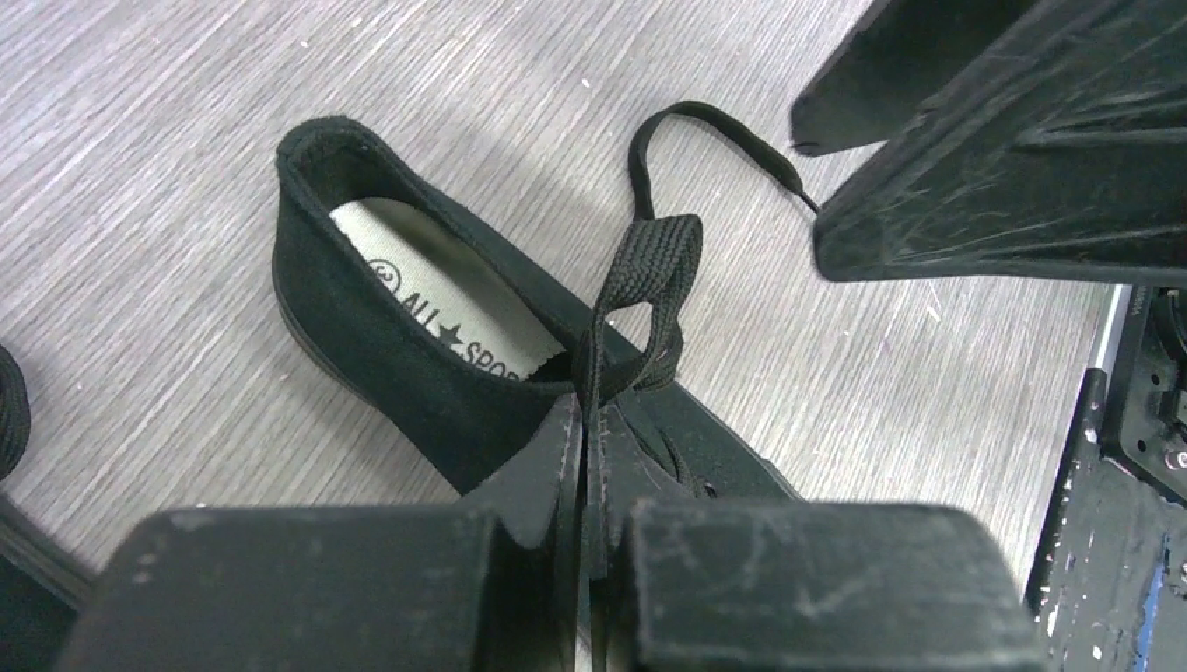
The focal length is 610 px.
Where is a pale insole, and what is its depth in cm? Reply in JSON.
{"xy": [447, 287], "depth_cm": 19.4}
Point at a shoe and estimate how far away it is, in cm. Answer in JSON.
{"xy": [364, 287], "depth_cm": 15.0}
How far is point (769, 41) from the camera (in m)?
0.293
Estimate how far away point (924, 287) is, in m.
0.291
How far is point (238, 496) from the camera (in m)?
0.185
